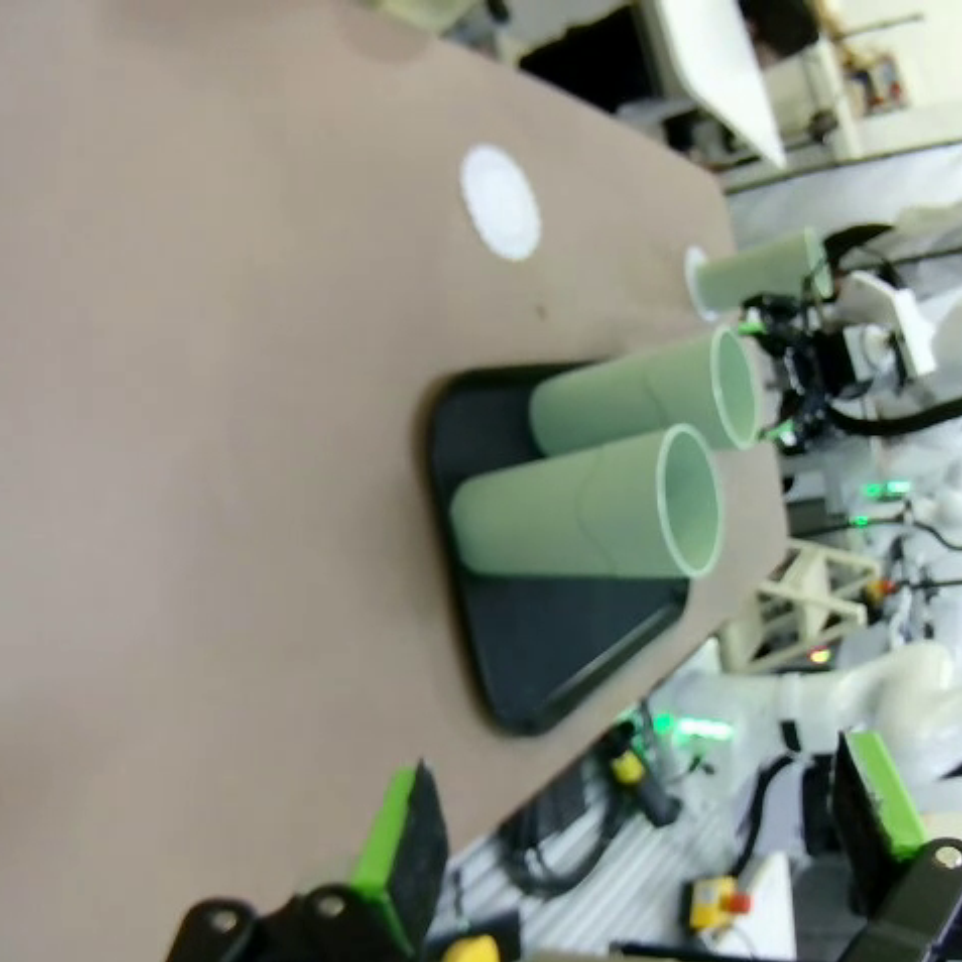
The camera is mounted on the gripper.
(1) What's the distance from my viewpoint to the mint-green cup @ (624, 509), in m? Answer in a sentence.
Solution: The mint-green cup @ (624, 509) appears at a camera distance of 0.393m.
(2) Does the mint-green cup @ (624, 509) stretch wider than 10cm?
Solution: no
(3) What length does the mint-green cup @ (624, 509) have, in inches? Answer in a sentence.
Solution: Measured along its longest side, the mint-green cup @ (624, 509) is about 6.7in.
